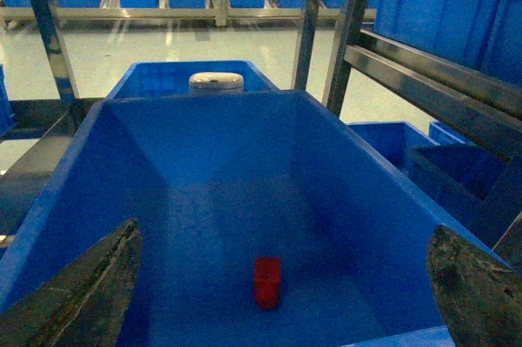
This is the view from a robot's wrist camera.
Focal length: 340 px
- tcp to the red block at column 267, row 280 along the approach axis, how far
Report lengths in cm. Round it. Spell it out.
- Nineteen centimetres
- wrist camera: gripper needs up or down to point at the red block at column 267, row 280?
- Down
